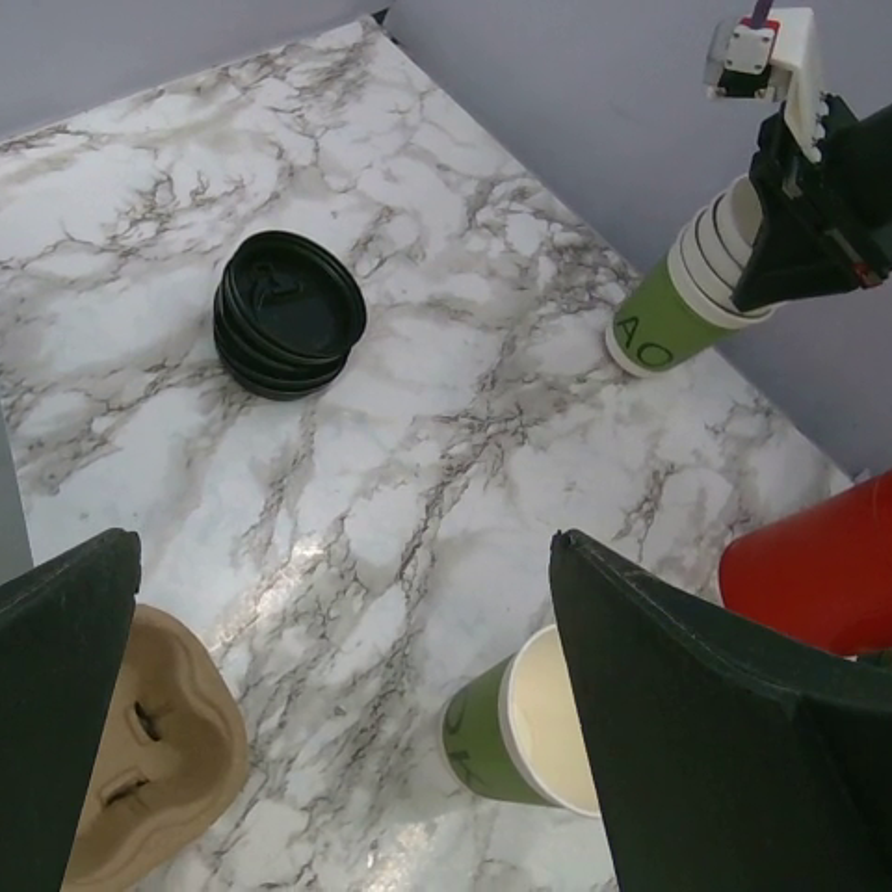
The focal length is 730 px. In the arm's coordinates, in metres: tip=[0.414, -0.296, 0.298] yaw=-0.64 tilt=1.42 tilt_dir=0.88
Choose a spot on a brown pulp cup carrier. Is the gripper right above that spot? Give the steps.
Brown pulp cup carrier: at (171, 760)
Spot straight below the gripper: (191, 728)
Gap right in the picture ≈ -0.004 m
Gap up in the picture ≈ -0.011 m
Picture right, in the arm's axes = (cos(yaw), sin(yaw)) = (cos(-0.64), sin(-0.64)) = (0.802, -0.597)
Picture up, in the arm's axes = (-sin(yaw), cos(yaw)) = (0.597, 0.802)
Move = gap right × picture right + gap up × picture up = -0.004 × (0.802, -0.597) + (-0.011) × (0.597, 0.802) = (-0.010, -0.006) m
New position = tip + move = (0.414, -0.296) + (-0.010, -0.006) = (0.404, -0.302) m
Length of the move = √((-0.010)² + (-0.006)²) = 0.012 m
Lined up (within 0.02 m)? 0.012 < 0.02, so yes
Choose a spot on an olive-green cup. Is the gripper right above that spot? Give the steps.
Olive-green cup: at (489, 738)
Spot straight below the gripper: (191, 728)
Gap right in the picture ≈ 0.137 m
Gap up in the picture ≈ 0.000 m
Picture right, in the arm's axes = (cos(yaw), sin(yaw)) = (cos(-0.64), sin(-0.64)) = (0.802, -0.597)
Picture up, in the arm's axes = (-sin(yaw), cos(yaw)) = (0.597, 0.802)
Move = gap right × picture right + gap up × picture up = 0.137 × (0.802, -0.597) + 0.000 × (0.597, 0.802) = (0.110, -0.082) m
New position = tip + move = (0.414, -0.296) + (0.110, -0.082) = (0.524, -0.378) m
Length of the move = √(0.110² + (-0.082)²) = 0.137 m
Lined up (within 0.02 m)? 0.137 ≥ 0.02, so no
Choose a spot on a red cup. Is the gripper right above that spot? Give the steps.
Red cup: at (844, 575)
Spot straight below the gripper: (191, 728)
Gap right in the picture ≈ 0.391 m
Gap up in the picture ≈ 0.109 m
Picture right, in the arm's axes = (cos(yaw), sin(yaw)) = (cos(-0.64), sin(-0.64)) = (0.802, -0.597)
Picture up, in the arm's axes = (-sin(yaw), cos(yaw)) = (0.597, 0.802)
Move = gap right × picture right + gap up × picture up = 0.391 × (0.802, -0.597) + 0.109 × (0.597, 0.802) = (0.379, -0.146) m
New position = tip + move = (0.414, -0.296) + (0.379, -0.146) = (0.793, -0.442) m
Length of the move = √(0.379² + (-0.146)²) = 0.406 m
Lined up (within 0.02 m)? 0.406 ≥ 0.02, so no
